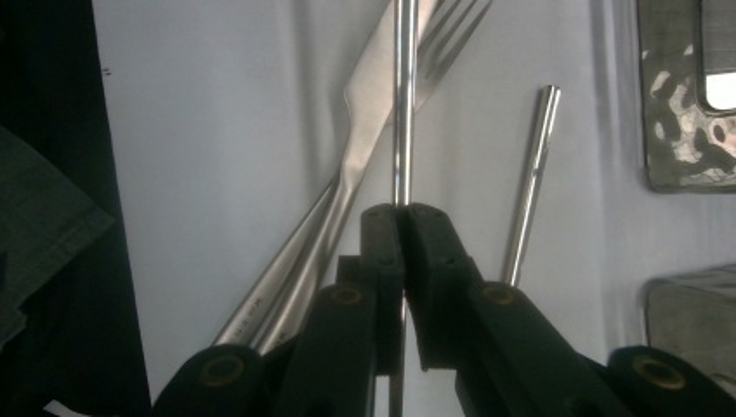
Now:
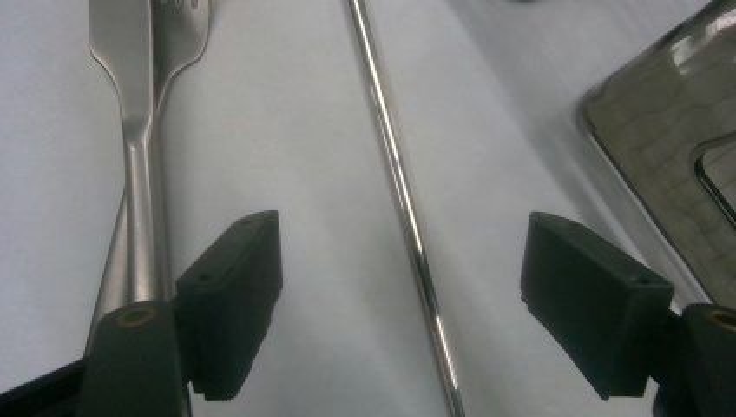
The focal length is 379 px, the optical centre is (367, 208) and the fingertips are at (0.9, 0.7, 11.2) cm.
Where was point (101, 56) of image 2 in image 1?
[350, 97]
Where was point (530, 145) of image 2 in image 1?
[601, 297]
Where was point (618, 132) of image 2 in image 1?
[665, 323]
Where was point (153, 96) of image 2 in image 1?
[378, 137]
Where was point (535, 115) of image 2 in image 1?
[614, 278]
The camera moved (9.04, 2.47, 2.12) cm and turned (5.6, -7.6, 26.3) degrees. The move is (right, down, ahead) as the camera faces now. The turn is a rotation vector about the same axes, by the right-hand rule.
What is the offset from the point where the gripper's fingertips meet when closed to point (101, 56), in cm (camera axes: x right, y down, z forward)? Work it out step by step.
In image 1: (350, 97)
Lens distortion: small
Corrected for the turn = (350, 97) rotated by (-5.6, 7.6, -26.3) degrees = (360, 143)
Disparity in x = 360 - 101 = 259 px
Pixels from centre = 360 - 367 = -7 px
Depth = (focal length * move right - pixels from centre * move ahead) / disparity = (379 * 9.04 - (-7) * 2.12) / 259 = (3426.16 - (-14.84)) / 259 = 3441 / 259 = 13.3 cm
Right of the camera ~ -9.5 cm
Down from the camera ~ -5.4 cm
Offset = (right, down, depth) - fingertips = (-9.5, -5.4, 13.3) - (0.9, 0.7, 11.2) = (-10.4, -6.1, 2.1) cm
If I closed now, would that point be between the fingertips? no
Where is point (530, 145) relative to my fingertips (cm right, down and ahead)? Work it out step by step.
In image 1: (601, 297)
Lens distortion: small
Corrected for the turn = (601, 297) rotated by (-5.6, 7.6, -26.3) degrees = (707, 207)
Disparity in x = 707 - 530 = 177 px
Pixels from centre = 707 - 367 = 340 px
Depth = (focal length * move right - pixels from centre * move ahead) / disparity = (379 * 9.04 - 340 * 2.12) / 177 = (3426.16 - 720.8) / 177 = 2705.36 / 177 = 15.3 cm
Right of the camera = (x - centre x) * depth / focal length = (530 - 367) * 15.3 / 379 = 6.6 cm
Down from the camera = (y - centre y) * depth / focal length = (145 - 208) * 15.3 / 379 = -2.5 cm
Offset = (right, down, depth) - fingertips = (6.6, -2.5, 15.3) - (0.9, 0.7, 11.2) = (5.7, -3.2, 4.1) cm
If I closed now, would that point be between the fingertips? no
